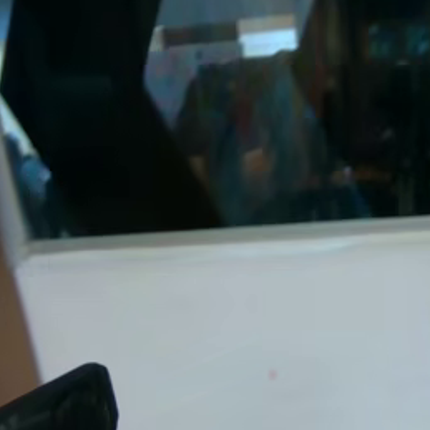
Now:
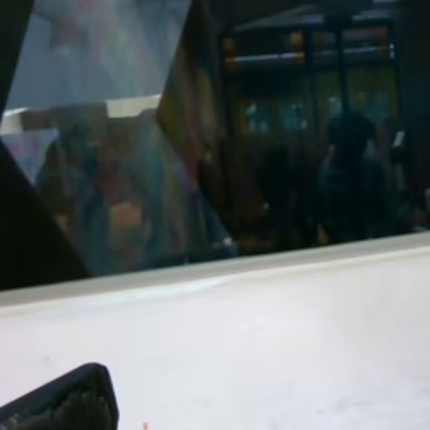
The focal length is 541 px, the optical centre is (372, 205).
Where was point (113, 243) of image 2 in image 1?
[246, 189]
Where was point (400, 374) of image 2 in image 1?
out of view
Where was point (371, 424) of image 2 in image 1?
out of view
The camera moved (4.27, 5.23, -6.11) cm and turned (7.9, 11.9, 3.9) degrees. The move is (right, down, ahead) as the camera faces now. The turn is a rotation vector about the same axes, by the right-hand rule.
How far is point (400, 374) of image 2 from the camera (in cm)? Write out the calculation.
Match in image 1: out of view, so can't triangulate
Depth by eye ≈ 80.9 cm
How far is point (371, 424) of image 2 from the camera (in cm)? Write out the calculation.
Match in image 1: out of view, so can't triangulate
Depth by eye ≈ 81.0 cm
